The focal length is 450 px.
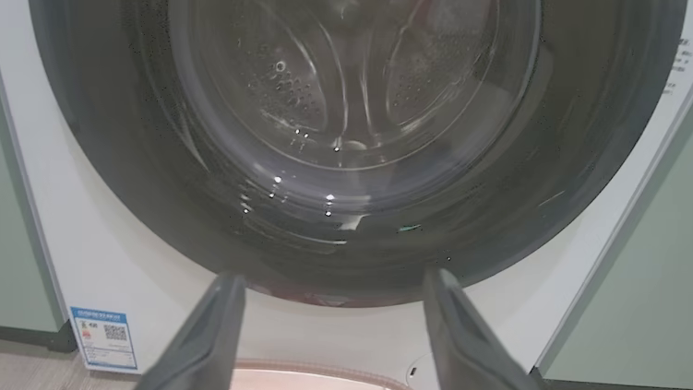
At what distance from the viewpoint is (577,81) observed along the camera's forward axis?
386 millimetres

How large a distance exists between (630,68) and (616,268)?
26.7cm

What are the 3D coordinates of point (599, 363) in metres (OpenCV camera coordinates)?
(0.364, 0.241, 0.619)

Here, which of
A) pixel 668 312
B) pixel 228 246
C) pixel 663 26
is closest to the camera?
pixel 663 26

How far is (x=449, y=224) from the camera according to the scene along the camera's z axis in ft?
1.472

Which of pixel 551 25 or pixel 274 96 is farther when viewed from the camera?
pixel 274 96

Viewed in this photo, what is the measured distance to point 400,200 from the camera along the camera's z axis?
19.20 inches

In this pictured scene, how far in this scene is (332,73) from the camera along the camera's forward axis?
45.1 centimetres

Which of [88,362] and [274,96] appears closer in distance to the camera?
[274,96]

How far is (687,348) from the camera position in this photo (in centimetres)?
60.7

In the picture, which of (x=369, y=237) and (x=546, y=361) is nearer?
(x=369, y=237)

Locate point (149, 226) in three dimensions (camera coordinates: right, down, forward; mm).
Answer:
(-195, 31, 450)

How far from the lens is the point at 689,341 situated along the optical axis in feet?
1.972

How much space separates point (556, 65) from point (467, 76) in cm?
8.1

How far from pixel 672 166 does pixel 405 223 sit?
28.3 cm

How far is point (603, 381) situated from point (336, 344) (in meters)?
0.412

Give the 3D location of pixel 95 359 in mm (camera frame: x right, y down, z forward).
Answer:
(-350, 227, 601)

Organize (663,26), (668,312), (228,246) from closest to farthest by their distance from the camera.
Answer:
(663,26) < (228,246) < (668,312)

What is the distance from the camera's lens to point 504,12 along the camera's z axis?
401 millimetres

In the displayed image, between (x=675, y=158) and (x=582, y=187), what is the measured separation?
0.450ft

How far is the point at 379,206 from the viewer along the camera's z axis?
49.2 cm

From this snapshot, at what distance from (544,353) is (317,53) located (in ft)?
1.685

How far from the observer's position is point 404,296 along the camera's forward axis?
476 mm
